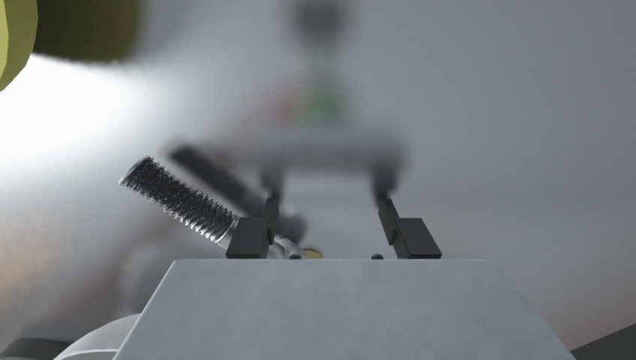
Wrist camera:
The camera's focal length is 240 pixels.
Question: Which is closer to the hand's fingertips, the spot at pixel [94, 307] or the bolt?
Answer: bolt

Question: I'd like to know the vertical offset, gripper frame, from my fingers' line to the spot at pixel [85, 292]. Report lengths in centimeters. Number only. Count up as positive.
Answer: -9.5

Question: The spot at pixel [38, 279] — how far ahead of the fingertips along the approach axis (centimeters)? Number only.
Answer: 0.6

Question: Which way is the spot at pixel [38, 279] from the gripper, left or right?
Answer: left

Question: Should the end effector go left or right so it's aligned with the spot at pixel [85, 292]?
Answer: left

